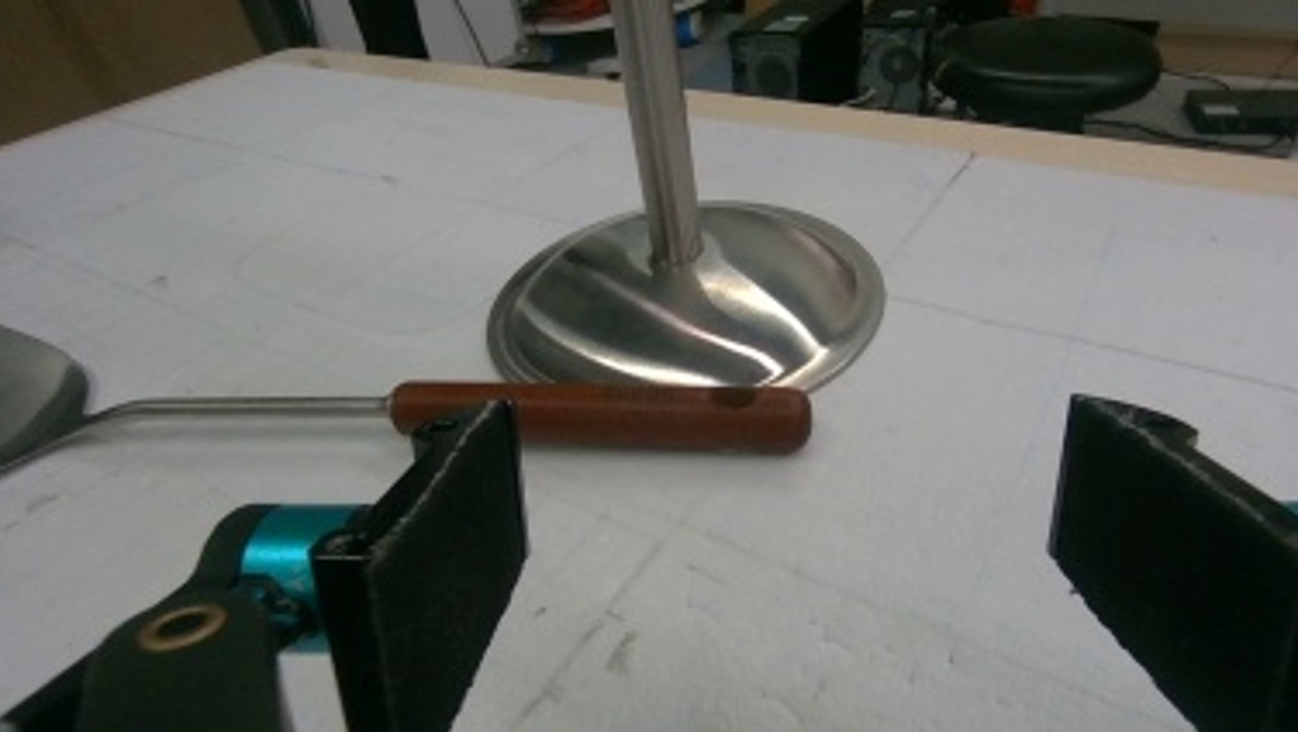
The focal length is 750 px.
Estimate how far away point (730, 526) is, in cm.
19.7
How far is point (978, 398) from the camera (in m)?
0.224
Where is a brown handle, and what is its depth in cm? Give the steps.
Pixel: (743, 419)
Edges: (391, 411), (809, 420)
Span in pixels = sqrt((809 - 391)**2 + (420 - 411)**2) = 418 px
True span ~ 12.2 cm
Depth = focal length * true span / span in pixels = 750 * 12.2 / 418 = 21.9 cm
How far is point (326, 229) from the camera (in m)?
0.361
